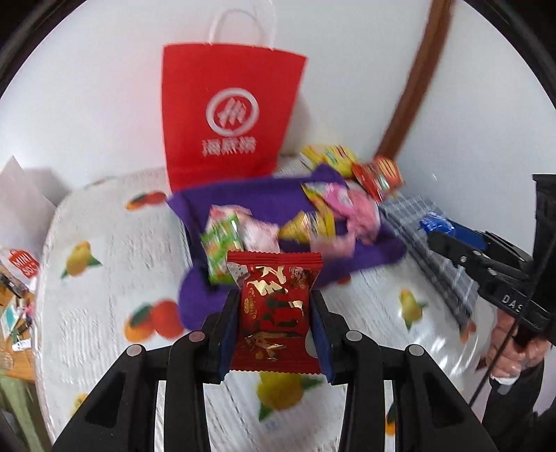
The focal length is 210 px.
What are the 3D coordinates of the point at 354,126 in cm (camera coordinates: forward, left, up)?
(55.8, -24.8, 35.5)

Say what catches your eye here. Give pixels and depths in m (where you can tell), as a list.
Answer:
- fruit-print tablecloth (115, 264): 0.246 m
- green packet (222, 250)
- red snack packet (275, 309): 0.100 m

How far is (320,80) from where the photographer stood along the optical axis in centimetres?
40.0

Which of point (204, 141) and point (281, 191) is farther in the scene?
point (281, 191)

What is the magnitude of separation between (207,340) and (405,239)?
42.9 cm

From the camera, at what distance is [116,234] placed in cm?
27.9

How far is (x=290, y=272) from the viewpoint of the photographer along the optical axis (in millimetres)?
113

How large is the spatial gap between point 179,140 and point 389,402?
48.6cm

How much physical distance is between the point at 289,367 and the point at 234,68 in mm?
348

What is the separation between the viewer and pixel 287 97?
304mm

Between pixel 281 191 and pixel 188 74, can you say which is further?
pixel 281 191

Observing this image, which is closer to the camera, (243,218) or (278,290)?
(278,290)

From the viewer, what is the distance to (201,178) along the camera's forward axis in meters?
0.375

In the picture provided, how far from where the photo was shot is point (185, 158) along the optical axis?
0.326 metres

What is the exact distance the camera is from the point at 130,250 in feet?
0.876

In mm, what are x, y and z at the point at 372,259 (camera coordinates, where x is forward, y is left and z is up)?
(313, -156, -29)

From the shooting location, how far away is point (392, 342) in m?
0.246

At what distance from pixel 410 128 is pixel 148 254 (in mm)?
819
